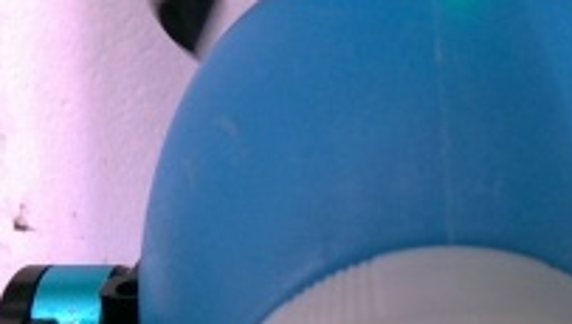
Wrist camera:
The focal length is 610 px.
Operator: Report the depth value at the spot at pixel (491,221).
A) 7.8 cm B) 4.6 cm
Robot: A
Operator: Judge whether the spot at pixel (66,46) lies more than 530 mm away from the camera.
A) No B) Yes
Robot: A
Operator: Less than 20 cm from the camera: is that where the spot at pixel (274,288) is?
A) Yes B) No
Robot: A
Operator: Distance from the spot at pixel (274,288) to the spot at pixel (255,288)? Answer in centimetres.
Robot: 0.3 cm.
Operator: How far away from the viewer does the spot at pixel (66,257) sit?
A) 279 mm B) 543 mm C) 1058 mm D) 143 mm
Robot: A
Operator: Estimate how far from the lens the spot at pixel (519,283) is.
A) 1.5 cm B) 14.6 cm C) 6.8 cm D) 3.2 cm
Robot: C
